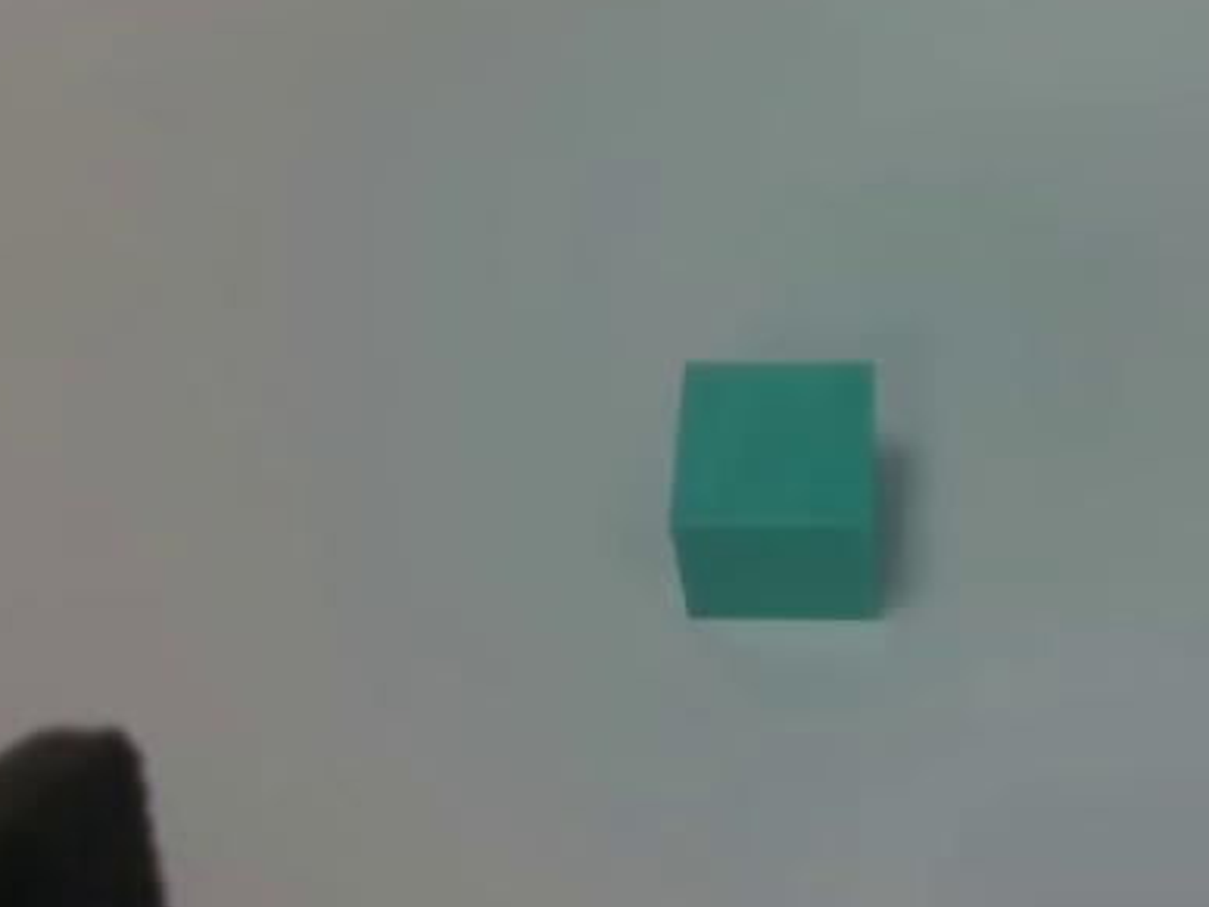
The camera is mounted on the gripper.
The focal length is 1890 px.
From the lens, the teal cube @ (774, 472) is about 15.0 in away.
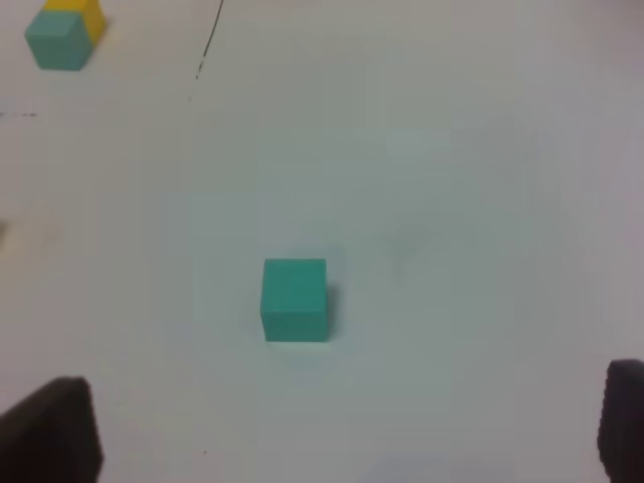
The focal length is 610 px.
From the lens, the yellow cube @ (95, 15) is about 23.0 in away.
